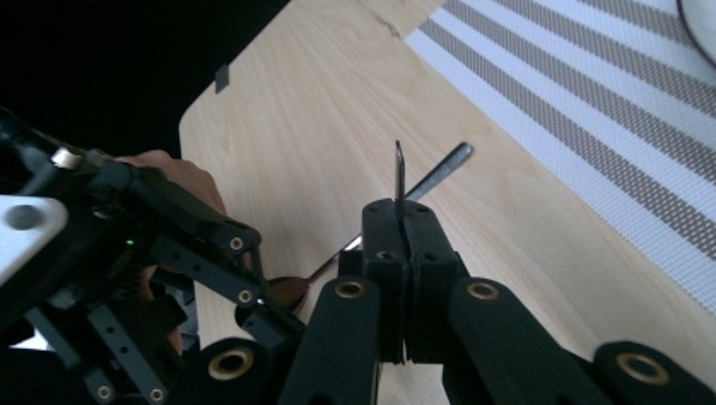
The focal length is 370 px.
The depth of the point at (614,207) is 0.165 m.
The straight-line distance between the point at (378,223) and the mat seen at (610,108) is 0.153 m.
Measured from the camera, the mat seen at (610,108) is 0.182 m away.
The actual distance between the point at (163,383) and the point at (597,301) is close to 0.184 m.
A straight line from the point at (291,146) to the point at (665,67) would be 0.250 m long.
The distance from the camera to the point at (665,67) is 0.175 m.
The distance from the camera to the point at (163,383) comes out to 0.152 m.
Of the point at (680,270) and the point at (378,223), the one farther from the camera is the point at (680,270).
